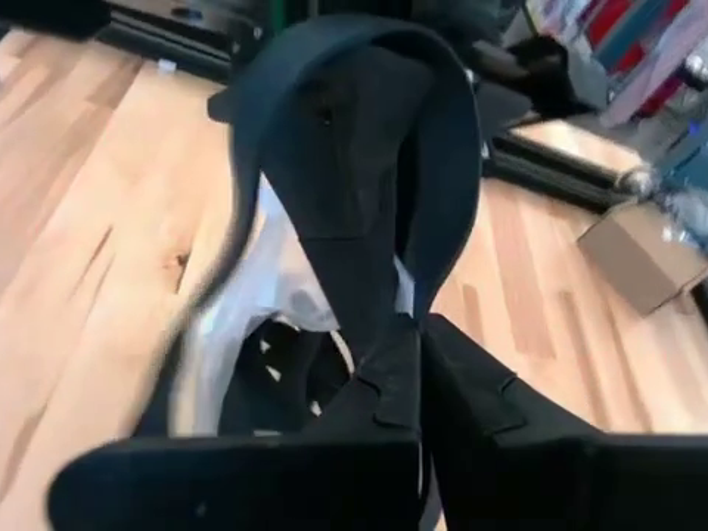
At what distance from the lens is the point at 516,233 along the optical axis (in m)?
0.49

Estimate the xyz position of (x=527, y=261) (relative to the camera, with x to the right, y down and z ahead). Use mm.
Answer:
(172, -4, 467)

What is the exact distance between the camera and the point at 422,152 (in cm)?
12.2

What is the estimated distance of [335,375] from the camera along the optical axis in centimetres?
31.5

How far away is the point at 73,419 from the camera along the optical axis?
0.831ft

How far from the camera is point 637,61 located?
2.55m

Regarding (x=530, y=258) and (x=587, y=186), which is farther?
(x=587, y=186)

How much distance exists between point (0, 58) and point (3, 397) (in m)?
0.28

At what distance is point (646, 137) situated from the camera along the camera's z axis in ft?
9.12

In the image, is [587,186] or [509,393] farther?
[587,186]

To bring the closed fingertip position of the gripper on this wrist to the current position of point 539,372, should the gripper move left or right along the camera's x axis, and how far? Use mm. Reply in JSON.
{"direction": "right", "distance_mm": 137}

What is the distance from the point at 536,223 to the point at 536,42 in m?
0.39

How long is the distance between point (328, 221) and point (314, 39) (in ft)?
0.15

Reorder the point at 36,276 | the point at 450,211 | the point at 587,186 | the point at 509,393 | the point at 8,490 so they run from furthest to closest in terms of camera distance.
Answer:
the point at 587,186
the point at 36,276
the point at 8,490
the point at 450,211
the point at 509,393

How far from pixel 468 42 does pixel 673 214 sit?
0.49 meters

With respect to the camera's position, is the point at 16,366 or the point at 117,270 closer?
the point at 16,366

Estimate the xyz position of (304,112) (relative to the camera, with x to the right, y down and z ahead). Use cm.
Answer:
(-1.2, -3.7, 11.7)

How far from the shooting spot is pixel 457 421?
2.91 inches

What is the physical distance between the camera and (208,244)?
0.35 metres

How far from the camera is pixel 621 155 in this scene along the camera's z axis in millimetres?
689

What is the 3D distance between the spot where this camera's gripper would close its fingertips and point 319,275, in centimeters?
3.8

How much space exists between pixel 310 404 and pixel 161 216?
17.0cm

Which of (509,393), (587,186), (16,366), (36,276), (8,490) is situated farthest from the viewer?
(587,186)

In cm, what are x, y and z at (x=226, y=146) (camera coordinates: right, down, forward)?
(-10.7, -10.0, 40.9)

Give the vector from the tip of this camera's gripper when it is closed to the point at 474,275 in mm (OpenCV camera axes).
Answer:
(93, -9, 319)

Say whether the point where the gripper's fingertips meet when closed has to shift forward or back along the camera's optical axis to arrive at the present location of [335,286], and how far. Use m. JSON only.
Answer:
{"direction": "forward", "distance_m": 0.021}

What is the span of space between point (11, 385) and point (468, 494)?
0.27m
